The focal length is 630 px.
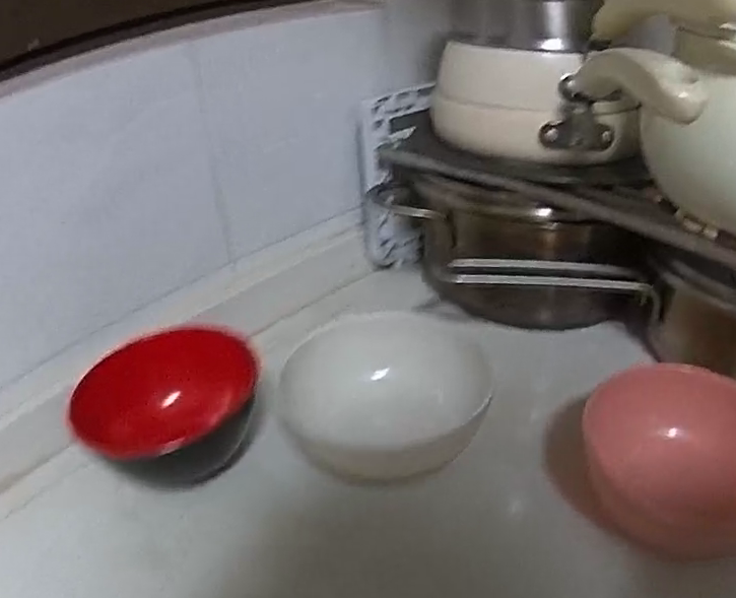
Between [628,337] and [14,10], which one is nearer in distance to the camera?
[14,10]

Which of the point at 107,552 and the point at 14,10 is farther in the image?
the point at 14,10

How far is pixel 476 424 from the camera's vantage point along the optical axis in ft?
1.027

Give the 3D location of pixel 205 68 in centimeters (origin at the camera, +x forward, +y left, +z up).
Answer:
(39.2, 10.7, 15.9)

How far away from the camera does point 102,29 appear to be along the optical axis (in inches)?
15.13

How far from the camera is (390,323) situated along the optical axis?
0.389 meters

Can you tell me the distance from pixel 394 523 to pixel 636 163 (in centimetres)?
29.1

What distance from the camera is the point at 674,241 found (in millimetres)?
334

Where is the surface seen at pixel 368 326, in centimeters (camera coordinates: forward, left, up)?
(38.9, 0.0, -1.7)

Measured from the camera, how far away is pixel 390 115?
0.482 m

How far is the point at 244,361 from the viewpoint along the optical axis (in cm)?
35.4

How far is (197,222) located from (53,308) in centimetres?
11.6

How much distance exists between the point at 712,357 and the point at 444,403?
18.3 cm

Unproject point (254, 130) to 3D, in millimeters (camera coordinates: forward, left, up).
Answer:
(436, 81, 124)

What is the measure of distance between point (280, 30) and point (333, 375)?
250 mm

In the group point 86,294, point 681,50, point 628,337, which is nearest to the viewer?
point 681,50

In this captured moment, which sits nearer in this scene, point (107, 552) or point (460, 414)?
point (107, 552)

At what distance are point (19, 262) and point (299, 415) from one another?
0.198 meters

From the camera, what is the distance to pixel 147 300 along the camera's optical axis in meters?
0.417

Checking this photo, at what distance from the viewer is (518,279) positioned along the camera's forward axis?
1.304ft

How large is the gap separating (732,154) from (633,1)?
102 mm

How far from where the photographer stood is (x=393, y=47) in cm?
49.8

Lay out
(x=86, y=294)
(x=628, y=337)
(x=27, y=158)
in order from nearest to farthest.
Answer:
(x=27, y=158) → (x=86, y=294) → (x=628, y=337)
